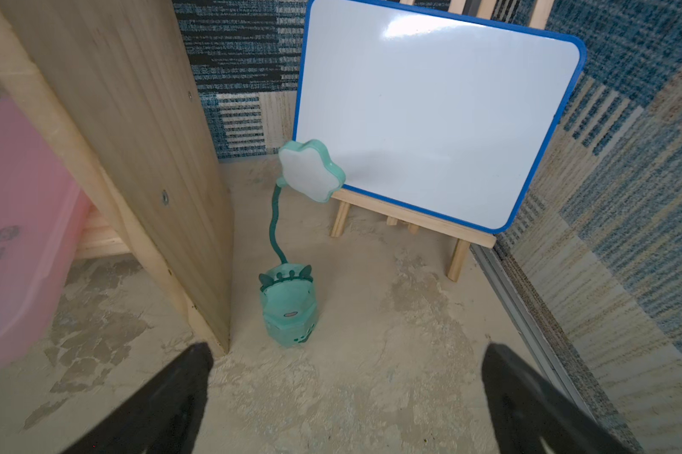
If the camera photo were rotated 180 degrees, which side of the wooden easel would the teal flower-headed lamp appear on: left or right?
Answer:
right
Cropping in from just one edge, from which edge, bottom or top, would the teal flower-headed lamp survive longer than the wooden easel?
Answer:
top
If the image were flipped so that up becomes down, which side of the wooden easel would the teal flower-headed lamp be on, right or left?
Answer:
left
